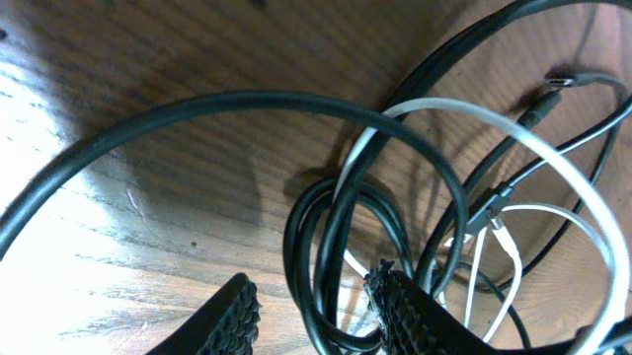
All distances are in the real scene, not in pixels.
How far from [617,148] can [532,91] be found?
0.478 ft

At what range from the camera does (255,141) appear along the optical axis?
0.302ft

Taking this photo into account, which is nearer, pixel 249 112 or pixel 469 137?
pixel 249 112

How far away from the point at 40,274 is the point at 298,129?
0.078 meters

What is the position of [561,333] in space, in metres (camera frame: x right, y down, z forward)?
(0.388, 0.250, 0.507)

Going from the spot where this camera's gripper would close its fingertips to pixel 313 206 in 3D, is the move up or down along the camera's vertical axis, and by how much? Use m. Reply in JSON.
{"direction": "up", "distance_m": 0.024}

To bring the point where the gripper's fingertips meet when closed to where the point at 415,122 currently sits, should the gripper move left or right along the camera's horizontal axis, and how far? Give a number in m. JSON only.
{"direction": "right", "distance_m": 0.037}

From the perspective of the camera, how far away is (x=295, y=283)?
0.372ft

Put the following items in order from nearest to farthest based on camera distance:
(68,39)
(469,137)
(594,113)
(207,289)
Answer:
1. (68,39)
2. (207,289)
3. (469,137)
4. (594,113)

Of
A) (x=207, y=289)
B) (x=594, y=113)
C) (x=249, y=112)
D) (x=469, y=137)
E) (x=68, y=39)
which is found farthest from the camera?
(x=594, y=113)

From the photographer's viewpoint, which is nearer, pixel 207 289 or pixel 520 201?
pixel 207 289

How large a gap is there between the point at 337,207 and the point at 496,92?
8.5cm

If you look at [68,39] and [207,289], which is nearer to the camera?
[68,39]

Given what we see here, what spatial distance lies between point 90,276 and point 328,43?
0.303 feet

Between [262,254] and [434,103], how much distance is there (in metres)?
0.079

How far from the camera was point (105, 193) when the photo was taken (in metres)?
0.080

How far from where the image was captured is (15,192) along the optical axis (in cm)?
7.1

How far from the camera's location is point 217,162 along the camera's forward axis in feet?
0.294

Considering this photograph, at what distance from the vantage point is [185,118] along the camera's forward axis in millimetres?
78

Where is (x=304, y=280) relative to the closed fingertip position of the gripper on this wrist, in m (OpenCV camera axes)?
(-0.004, 0.002, 0.016)

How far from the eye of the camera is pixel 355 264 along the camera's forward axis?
5.64 inches

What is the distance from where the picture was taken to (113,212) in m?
0.083

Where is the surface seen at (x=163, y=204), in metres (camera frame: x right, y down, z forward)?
(-0.043, 0.007, 0.088)

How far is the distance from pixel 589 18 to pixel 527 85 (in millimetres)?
37

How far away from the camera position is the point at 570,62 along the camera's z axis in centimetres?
14.7

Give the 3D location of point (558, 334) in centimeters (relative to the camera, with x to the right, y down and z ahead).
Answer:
(37.6, 24.7, 49.7)

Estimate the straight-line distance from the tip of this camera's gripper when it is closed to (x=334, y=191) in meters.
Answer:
0.034
